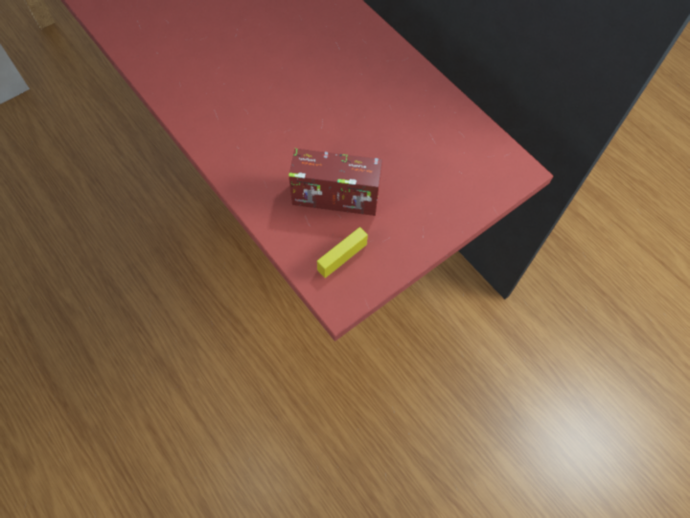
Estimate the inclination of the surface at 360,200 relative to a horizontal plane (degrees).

90 degrees

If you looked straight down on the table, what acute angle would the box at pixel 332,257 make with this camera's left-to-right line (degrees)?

42 degrees

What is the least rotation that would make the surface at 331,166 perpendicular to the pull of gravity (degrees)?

0 degrees

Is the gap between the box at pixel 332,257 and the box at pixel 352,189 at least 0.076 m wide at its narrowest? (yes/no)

No

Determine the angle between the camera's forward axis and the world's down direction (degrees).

26 degrees

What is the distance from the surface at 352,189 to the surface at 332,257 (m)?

0.126 m

